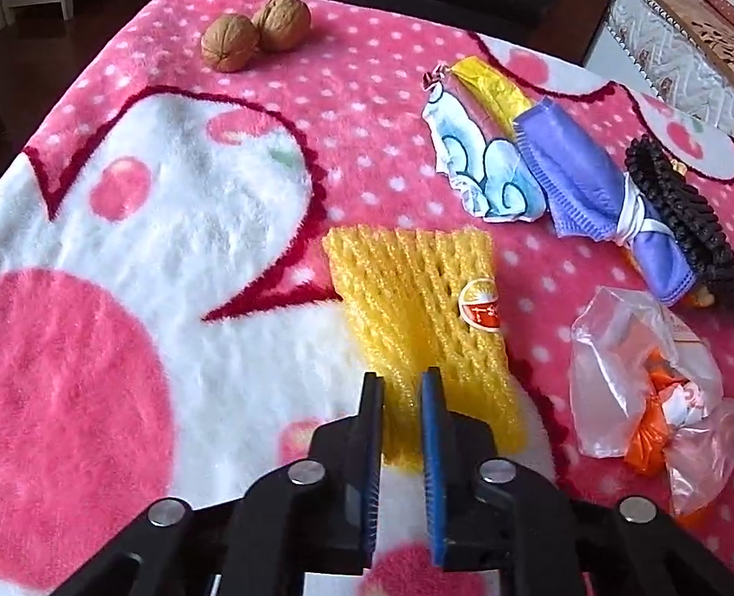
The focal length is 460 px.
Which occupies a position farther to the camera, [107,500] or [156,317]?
[156,317]

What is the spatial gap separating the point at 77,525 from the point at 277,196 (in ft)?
0.461

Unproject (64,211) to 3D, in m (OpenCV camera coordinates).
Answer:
(-0.126, -0.033, 0.157)

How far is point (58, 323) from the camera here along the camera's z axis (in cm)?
13.2

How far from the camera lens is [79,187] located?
0.539ft

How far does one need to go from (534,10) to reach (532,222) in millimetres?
1208

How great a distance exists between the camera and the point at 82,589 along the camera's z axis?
0.162 feet

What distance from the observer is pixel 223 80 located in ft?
0.720

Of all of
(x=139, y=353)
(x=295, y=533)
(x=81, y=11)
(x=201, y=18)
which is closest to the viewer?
(x=295, y=533)

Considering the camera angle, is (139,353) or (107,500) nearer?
(107,500)

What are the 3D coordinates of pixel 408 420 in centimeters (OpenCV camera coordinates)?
(1.1, 3.4, 12.4)

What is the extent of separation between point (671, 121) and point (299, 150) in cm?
27.4

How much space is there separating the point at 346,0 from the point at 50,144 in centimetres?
122.9

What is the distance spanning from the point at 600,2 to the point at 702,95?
0.558 meters

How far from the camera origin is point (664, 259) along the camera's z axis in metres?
0.153

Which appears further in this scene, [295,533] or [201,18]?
[201,18]

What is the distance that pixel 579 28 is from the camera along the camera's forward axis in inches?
41.63

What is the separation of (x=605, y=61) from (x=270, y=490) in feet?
4.558

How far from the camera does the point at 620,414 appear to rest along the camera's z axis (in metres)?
0.121

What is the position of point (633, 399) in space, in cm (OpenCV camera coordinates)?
(7.9, 3.2, 11.8)

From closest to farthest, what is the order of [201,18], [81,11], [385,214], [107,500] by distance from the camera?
1. [107,500]
2. [385,214]
3. [201,18]
4. [81,11]

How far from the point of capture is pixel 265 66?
0.231 meters

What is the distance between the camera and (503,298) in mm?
169
